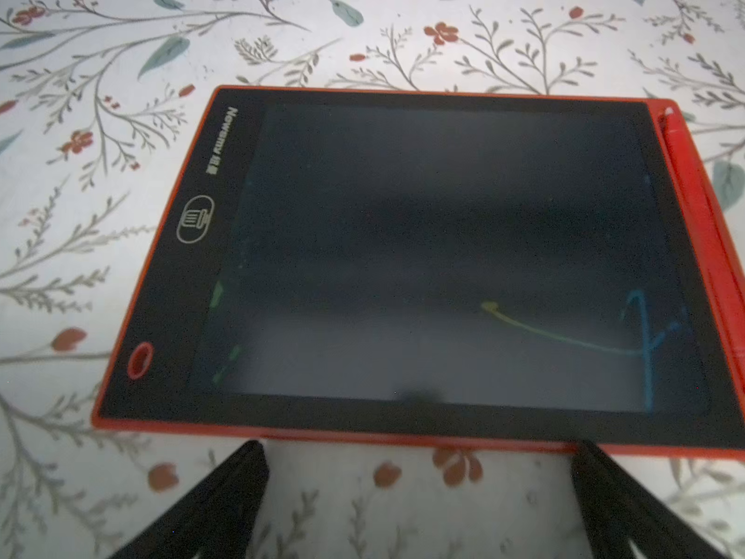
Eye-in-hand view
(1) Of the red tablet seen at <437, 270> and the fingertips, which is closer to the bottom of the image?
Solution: The fingertips are nearer the bottom of the image than the red tablet seen at <437, 270>.
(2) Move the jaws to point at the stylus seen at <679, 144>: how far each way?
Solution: 0.117 m to the right and 0.075 m up, then it's aligned.
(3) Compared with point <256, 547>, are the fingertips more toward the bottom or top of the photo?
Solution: The fingertips are nearer the top of the photo than point <256, 547>.
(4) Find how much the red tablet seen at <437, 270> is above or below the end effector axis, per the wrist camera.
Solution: The red tablet seen at <437, 270> is 0.037 m up.
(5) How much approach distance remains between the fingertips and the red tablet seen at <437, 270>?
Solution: 0.043 m from the fingertips.
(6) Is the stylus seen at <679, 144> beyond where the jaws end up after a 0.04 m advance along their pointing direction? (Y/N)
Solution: Y
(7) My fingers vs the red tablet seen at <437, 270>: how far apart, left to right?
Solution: About 0.008 m to the right, I think.
